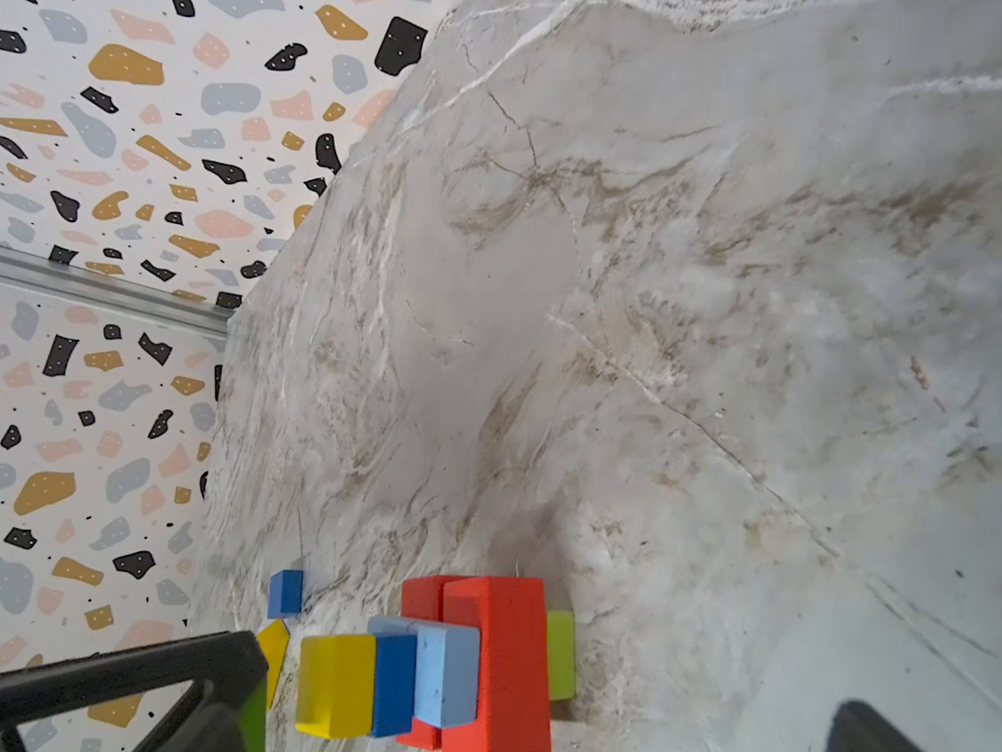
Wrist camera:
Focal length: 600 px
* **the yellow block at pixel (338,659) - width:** 3cm
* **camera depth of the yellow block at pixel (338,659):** 20cm
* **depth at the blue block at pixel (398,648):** 21cm
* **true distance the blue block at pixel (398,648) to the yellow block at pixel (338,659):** 2cm
